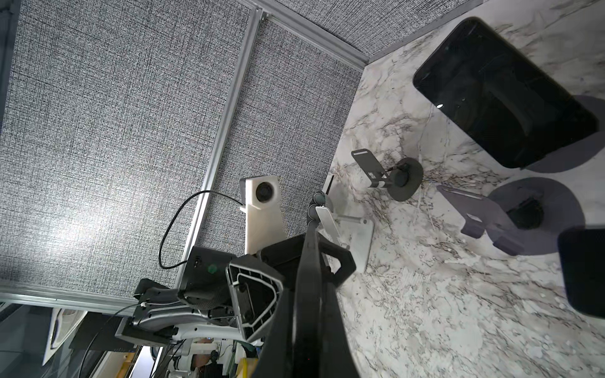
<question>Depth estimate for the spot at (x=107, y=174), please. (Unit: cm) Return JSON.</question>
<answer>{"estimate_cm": 66.4}</answer>
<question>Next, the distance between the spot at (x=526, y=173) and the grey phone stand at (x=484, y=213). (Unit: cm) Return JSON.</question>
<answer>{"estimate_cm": 10.2}</answer>
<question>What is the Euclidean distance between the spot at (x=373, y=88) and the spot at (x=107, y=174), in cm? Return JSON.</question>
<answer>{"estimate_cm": 85.8}</answer>
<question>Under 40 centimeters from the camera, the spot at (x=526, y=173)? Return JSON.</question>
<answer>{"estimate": true}</answer>
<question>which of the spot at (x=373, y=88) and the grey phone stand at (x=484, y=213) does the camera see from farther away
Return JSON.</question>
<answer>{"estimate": "spot at (x=373, y=88)"}</answer>
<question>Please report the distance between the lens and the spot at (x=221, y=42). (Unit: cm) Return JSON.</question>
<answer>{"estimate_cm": 67.0}</answer>
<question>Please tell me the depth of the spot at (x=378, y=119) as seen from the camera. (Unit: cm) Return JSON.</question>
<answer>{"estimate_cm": 56.2}</answer>
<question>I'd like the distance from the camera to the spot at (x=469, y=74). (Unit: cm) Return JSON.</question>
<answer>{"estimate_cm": 21.2}</answer>
